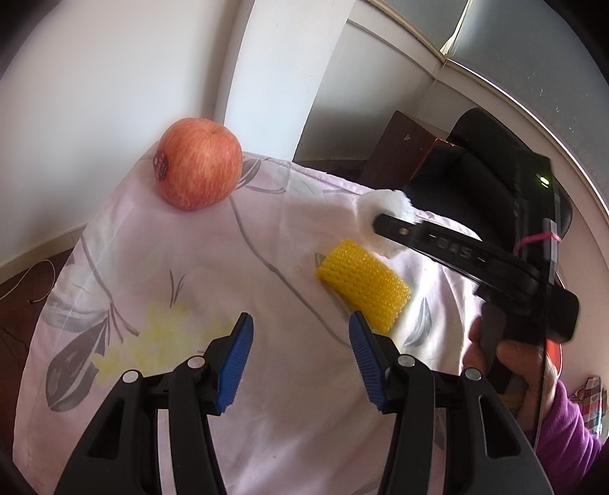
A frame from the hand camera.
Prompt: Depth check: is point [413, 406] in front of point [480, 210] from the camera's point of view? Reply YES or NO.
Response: YES

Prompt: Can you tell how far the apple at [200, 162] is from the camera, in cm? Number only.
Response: 15.2

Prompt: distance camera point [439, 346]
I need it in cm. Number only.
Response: 18.6

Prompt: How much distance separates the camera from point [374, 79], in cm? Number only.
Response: 86.4

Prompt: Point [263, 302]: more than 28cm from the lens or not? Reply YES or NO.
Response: NO

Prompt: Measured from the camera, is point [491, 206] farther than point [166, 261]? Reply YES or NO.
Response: YES

